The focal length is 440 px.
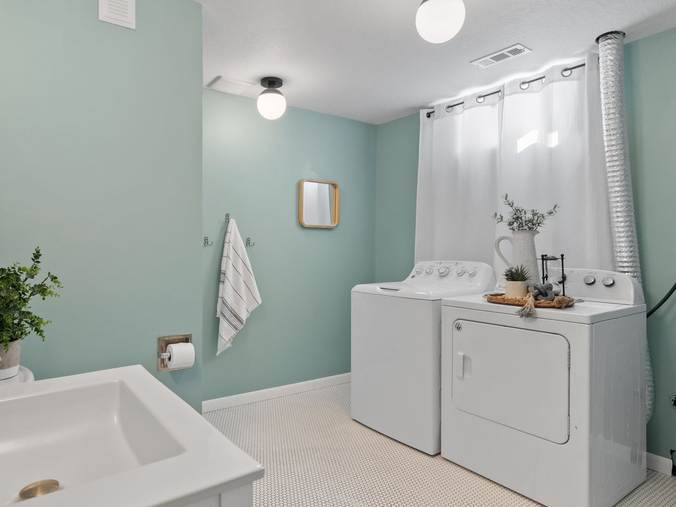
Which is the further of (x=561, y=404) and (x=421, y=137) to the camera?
(x=421, y=137)

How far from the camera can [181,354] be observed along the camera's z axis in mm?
1712

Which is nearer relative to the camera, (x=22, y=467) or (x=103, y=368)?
(x=22, y=467)

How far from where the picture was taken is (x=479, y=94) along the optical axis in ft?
10.2

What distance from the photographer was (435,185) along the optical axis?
3342 millimetres

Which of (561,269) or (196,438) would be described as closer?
(196,438)

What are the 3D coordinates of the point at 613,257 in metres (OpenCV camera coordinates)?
(1.43, 0.02, 2.47)

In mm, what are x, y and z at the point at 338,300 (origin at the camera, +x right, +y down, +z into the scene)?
(-13, 398, 3716)

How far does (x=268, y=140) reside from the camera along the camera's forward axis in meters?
3.24

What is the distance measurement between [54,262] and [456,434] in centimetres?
206

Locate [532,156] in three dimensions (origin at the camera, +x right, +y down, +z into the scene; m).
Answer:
(1.16, -0.59, 2.80)

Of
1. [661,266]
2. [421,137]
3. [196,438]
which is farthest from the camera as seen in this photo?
[421,137]

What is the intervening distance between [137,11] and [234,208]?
151 centimetres

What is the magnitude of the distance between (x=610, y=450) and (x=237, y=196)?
250 cm

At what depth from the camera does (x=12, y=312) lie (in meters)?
1.21

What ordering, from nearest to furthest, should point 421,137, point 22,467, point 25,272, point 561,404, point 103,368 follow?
point 22,467 < point 25,272 < point 103,368 < point 561,404 < point 421,137

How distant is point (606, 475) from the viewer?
2.01m

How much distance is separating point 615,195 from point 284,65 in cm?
193

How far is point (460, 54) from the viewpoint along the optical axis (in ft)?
8.34

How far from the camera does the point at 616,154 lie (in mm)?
2395

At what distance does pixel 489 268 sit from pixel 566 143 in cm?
83

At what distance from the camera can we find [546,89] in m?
2.75

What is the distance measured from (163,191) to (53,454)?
1085 mm
